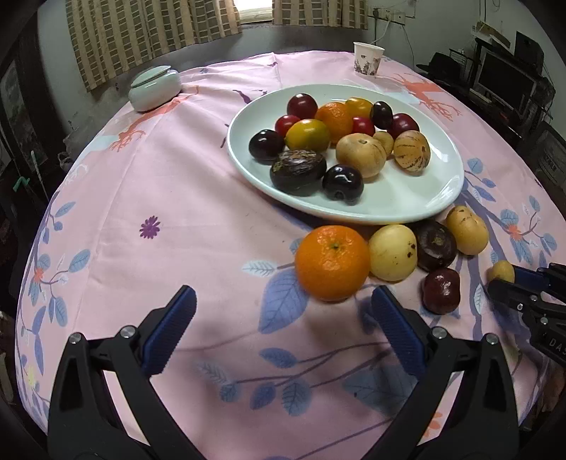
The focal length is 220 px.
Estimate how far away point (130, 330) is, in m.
0.064
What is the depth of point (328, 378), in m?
0.104
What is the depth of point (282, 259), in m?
0.155
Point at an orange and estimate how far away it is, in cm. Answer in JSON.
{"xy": [333, 256], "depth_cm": 11.4}
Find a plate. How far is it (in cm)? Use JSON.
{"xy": [398, 197], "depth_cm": 17.5}
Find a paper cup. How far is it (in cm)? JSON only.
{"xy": [368, 55], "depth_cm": 34.1}
